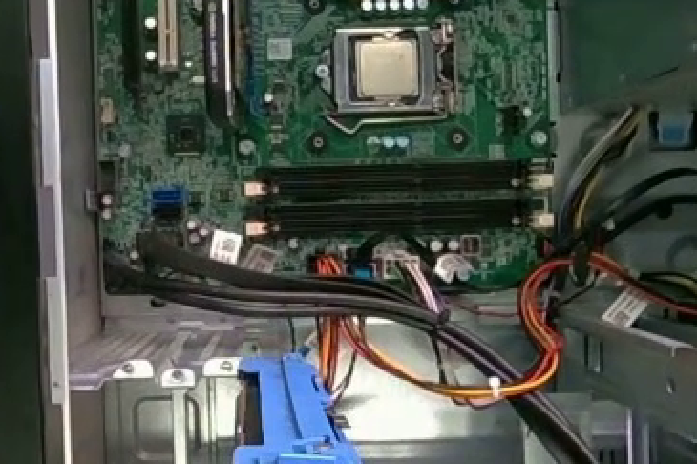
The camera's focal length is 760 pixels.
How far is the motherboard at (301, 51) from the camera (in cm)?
41.0
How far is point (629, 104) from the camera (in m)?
0.38
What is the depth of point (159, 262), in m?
0.35
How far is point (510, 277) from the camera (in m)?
0.41
